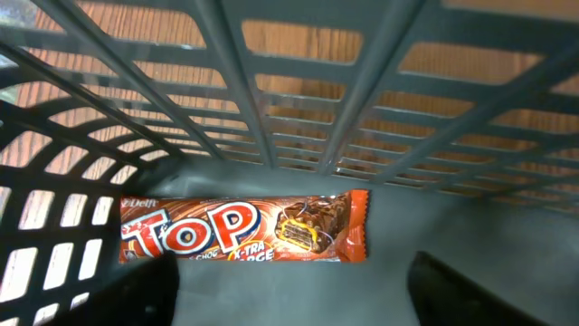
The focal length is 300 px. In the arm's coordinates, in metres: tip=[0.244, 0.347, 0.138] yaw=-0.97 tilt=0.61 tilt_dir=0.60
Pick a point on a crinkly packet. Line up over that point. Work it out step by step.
Crinkly packet: at (304, 227)
Going straight down, the gripper lands at: (289, 236)
Offset right in the image ≈ 0.010 m
Offset up in the image ≈ 0.006 m
Image right, in the arm's axes = (cos(yaw), sin(yaw)) = (cos(-0.97), sin(-0.97)) = (0.565, -0.825)
Image up, in the arm's axes = (-sin(yaw), cos(yaw)) = (0.825, 0.565)
Move = offset right × image right + offset up × image up = 0.010 × (0.565, -0.825) + 0.006 × (0.825, 0.565) = (0.011, -0.005) m
Target = tip + move = (0.244, 0.347) + (0.011, -0.005) = (0.255, 0.342) m
Distance to move = √(0.011² + (-0.005)²) = 0.012 m
Lined up already (within 0.02 m)? 0.012 < 0.02, so yes
